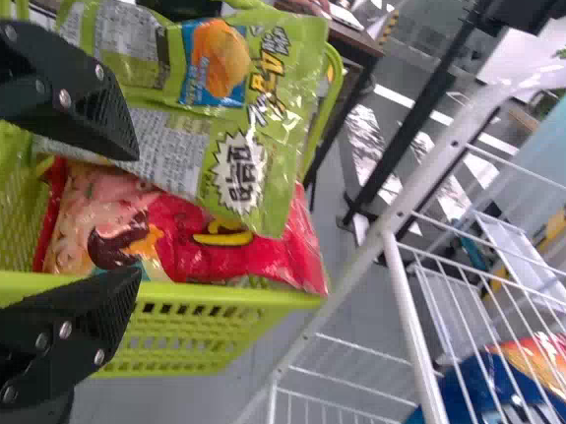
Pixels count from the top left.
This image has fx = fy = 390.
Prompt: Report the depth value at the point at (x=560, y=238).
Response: 1.70 metres

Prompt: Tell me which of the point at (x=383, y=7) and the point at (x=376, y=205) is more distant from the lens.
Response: The point at (x=376, y=205)

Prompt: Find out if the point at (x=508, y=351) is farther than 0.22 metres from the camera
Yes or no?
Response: Yes

